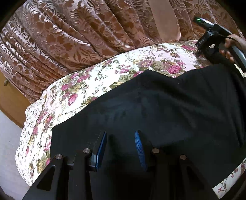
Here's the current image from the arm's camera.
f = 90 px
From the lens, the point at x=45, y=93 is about 49 centimetres away.
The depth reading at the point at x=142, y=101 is 16 centimetres.
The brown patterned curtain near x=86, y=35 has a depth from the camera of 32 centimetres.
